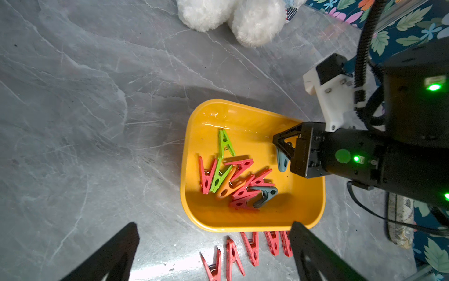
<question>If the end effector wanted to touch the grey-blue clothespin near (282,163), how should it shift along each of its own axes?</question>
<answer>Right by 0.124 meters, down by 0.081 meters, forward by 0.185 meters</answer>
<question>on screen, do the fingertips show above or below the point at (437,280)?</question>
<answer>Above</answer>
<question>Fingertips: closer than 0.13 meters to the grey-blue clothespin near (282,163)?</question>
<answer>No</answer>
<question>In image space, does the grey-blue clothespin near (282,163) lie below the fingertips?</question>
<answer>No</answer>
